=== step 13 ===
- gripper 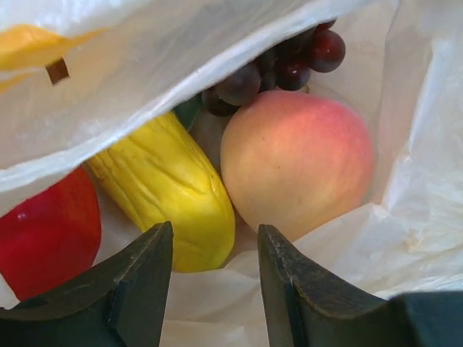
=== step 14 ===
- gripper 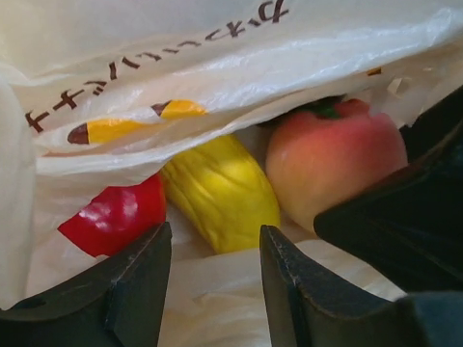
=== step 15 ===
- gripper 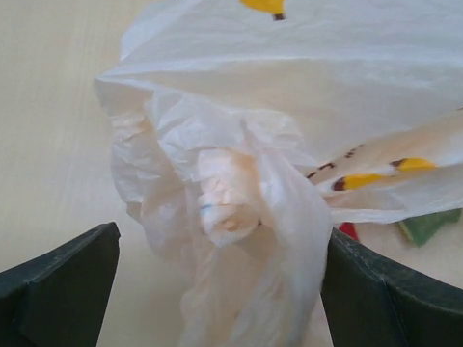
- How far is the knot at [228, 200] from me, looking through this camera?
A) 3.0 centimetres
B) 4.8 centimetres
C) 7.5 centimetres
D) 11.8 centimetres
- D
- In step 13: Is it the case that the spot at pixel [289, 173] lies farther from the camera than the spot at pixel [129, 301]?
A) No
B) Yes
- B
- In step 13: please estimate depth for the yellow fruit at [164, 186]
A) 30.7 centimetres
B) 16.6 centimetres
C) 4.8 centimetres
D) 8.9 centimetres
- B
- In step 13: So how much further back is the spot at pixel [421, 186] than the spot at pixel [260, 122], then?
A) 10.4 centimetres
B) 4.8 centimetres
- B
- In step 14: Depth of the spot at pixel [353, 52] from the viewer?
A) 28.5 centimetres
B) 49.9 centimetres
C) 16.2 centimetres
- C
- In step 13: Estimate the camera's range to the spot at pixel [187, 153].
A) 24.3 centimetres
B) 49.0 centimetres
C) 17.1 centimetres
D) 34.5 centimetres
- C
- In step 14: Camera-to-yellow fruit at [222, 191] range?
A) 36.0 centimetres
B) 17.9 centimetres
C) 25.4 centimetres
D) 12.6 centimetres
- B
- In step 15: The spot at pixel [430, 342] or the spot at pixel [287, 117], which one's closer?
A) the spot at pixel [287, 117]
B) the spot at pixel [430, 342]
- B
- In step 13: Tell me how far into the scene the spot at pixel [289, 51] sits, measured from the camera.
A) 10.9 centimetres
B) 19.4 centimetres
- B
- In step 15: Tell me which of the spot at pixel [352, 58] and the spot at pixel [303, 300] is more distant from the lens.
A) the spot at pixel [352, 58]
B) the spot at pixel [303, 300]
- A
